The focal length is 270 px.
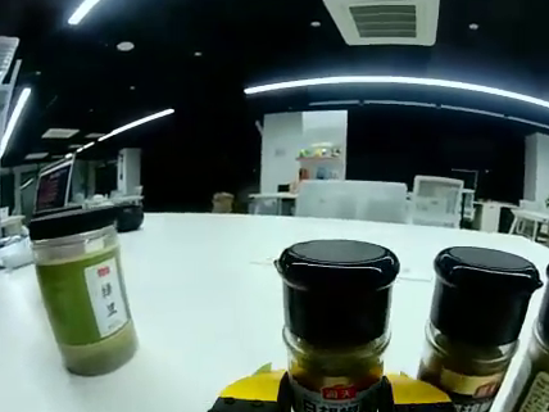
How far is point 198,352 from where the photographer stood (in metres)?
0.197

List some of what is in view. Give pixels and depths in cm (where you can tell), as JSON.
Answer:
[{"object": "black-capped glass pepper jar", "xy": [334, 362]}, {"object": "white tabletop", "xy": [212, 324], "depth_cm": 24.6}]

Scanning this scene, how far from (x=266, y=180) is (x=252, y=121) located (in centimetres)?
133.7

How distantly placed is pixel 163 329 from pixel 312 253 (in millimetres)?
220

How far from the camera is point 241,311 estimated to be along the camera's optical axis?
27.5 cm

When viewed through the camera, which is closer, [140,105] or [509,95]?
[509,95]

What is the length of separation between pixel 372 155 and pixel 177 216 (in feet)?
13.654

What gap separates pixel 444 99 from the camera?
3.884 meters

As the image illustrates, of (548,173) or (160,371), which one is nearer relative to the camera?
(160,371)

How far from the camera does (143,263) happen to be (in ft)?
1.502

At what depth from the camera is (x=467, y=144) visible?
4.032 metres

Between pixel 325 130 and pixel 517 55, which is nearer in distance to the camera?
pixel 517 55

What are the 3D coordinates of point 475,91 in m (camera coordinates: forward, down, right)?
(3.189, -2.014, 3.009)

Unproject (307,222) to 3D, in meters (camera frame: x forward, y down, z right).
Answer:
(0.904, 0.056, 0.109)

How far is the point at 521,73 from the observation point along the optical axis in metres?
1.966

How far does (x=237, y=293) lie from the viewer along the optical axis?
32.5 cm

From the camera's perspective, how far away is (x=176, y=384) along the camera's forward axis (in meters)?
0.155

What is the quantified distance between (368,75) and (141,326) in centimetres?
395.2
